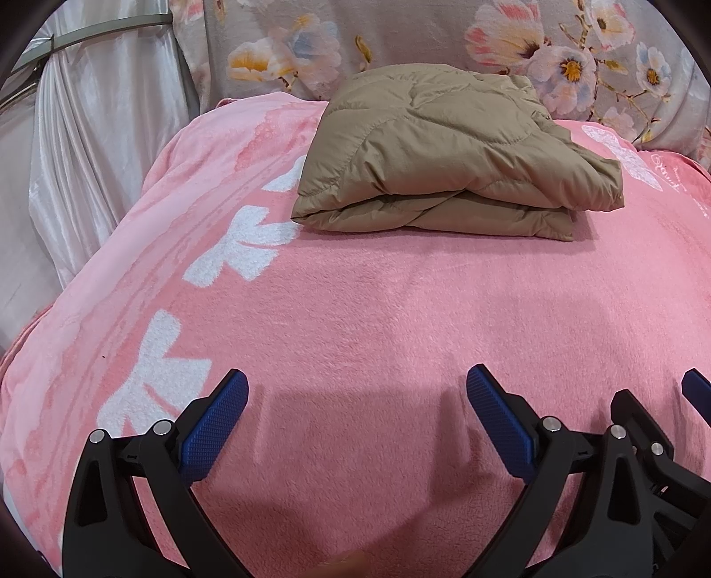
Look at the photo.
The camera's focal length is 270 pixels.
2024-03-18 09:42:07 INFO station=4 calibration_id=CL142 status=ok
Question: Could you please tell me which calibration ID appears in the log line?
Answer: CL142

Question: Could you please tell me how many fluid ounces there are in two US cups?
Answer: 16 US fluid ounces

Question: What is the depth value of point [445, 460], in meters? Answer in a sentence.
Answer: The depth is 0.097 m.

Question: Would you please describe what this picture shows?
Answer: A folded olive-tan quilted item lies on pink fabric with white bow shapes, with flower-patterned fabric behind it and black gripper fingers with blue pads in the foreground.

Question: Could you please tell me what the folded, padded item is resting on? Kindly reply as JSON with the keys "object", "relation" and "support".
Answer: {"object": "folded padded item", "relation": "on", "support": "pink fabric with white bow shapes"}

